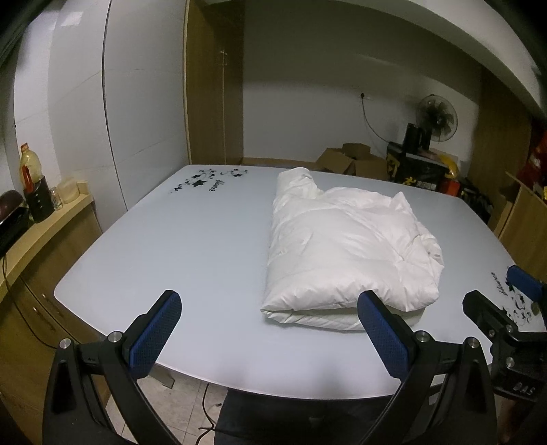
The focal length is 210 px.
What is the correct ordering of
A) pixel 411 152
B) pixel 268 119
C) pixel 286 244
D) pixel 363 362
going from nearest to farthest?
pixel 363 362 < pixel 286 244 < pixel 411 152 < pixel 268 119

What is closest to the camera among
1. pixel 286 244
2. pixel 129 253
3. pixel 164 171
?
pixel 286 244

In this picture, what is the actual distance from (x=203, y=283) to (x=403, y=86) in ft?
7.348

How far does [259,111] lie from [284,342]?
197.5cm

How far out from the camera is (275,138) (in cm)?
190.2

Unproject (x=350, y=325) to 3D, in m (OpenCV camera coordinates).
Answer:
(0.121, 0.141, 0.280)

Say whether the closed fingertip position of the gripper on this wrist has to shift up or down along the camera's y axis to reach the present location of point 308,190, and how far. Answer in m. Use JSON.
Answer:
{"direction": "up", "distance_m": 0.132}

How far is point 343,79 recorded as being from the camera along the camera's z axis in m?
1.462

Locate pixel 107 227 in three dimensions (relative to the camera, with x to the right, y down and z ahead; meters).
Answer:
(-0.673, -0.017, 0.689)

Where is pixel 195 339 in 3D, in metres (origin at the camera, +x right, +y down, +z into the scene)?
(-0.114, 0.167, 0.282)

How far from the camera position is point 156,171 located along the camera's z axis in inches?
29.92

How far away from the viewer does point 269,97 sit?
5.512 ft

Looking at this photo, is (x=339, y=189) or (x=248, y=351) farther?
(x=339, y=189)

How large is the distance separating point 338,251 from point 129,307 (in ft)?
1.241

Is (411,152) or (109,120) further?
(411,152)

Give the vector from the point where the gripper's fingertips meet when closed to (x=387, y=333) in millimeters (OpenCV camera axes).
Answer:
(52, 10, -56)

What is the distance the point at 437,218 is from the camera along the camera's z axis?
0.568 m

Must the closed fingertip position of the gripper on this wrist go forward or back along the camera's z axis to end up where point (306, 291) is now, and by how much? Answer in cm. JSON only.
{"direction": "forward", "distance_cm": 13.1}

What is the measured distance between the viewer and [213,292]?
0.362m

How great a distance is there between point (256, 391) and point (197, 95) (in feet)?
4.104

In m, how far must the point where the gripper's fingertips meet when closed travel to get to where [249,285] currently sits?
0.258

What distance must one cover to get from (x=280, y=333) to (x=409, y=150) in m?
1.811

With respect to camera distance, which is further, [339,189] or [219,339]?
[339,189]

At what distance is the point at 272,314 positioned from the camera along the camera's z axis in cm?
29.2

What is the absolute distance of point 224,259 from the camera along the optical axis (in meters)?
0.435

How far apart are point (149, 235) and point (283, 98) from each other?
5.768 feet

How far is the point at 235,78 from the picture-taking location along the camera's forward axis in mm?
1428
